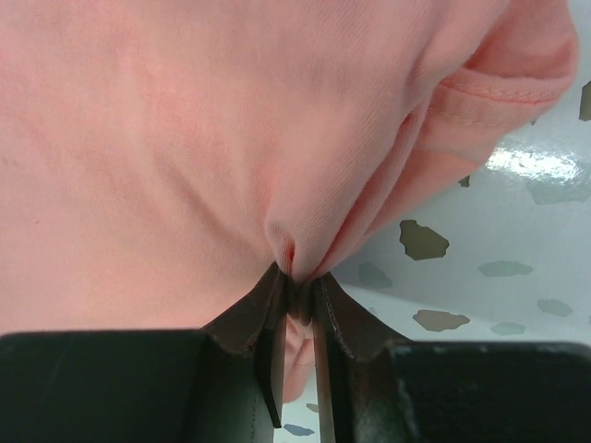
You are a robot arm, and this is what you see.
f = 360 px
> Tell me which of pixel (291,352) and pixel (460,218) is more distant from the lens.
pixel (291,352)
> What's the distance between pixel (357,122) and pixel (480,308)?
approx. 9.0 cm
> Find the distance between pixel (170,201) and the camera.
approx. 13.1 cm
> Kindly provide the distance between pixel (291,352) and pixel (428,179).
approx. 10.1 cm
> In terms of depth, which comes first from the camera: pixel (480,308) or pixel (428,179)?
pixel (428,179)
> camera to pixel (538,107) distance pls
approx. 9.7 cm
